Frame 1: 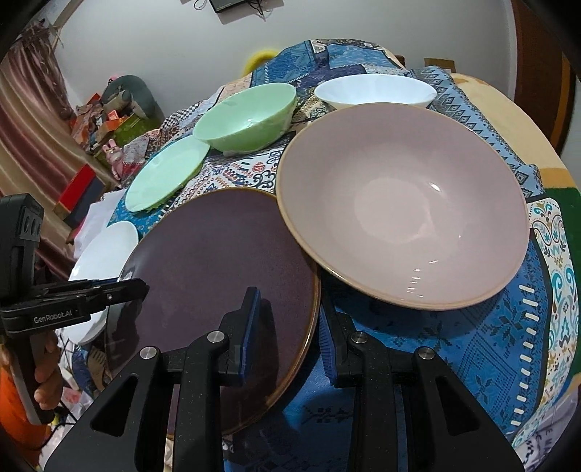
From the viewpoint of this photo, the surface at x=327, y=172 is 6 inches away.
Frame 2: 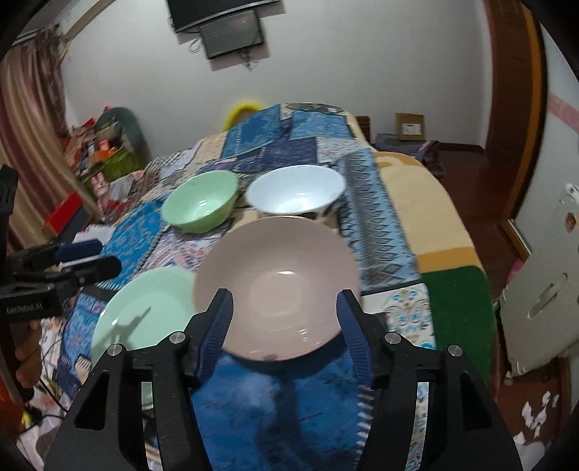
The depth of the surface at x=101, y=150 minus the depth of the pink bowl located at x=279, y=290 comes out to 35 inches.
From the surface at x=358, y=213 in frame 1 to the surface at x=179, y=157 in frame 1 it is 13 inches.
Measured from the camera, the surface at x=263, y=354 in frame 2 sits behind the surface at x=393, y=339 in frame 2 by 4 inches.
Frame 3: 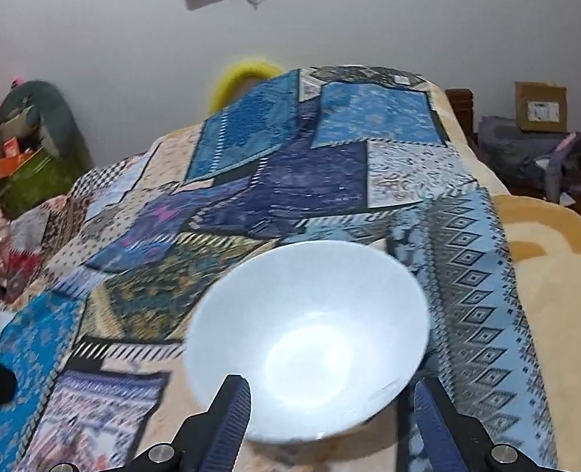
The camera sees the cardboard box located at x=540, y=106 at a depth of 40 inches.
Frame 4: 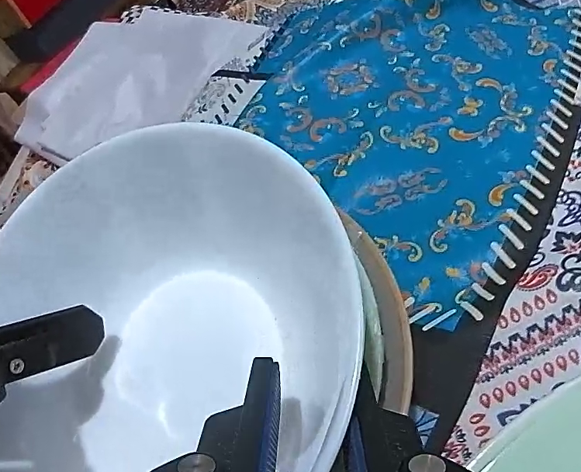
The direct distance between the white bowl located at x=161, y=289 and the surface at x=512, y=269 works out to 5 inches.
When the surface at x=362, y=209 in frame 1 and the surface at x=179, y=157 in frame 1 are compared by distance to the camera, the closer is the surface at x=362, y=209 in frame 1.
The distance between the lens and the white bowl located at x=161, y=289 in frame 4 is 7 inches.
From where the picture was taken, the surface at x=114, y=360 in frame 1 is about 5 inches away.
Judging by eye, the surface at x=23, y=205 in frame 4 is 6 inches from the camera.
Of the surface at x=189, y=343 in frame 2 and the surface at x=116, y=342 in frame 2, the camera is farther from the surface at x=116, y=342 in frame 2.
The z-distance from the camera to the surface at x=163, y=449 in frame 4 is 6 inches.
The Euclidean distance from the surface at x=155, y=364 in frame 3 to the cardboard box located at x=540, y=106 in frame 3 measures 55 inches.
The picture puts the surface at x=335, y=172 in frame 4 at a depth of 9 inches.
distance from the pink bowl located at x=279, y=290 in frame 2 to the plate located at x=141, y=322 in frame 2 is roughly 8 inches
